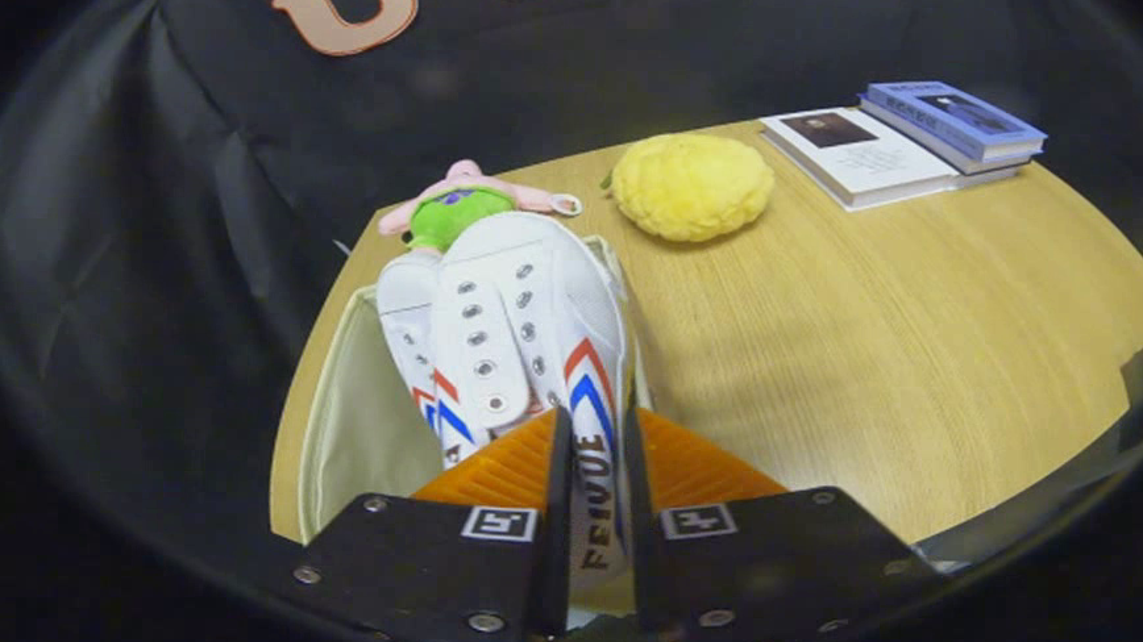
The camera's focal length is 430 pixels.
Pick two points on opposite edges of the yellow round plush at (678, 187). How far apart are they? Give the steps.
Physical size ≈ 17.2 cm
Edges: (611, 187), (772, 187)
Size in the image = 772 − 611 = 161 px
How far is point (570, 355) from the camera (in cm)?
15.1
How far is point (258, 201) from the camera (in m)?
0.732
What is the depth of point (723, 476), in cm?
9.2
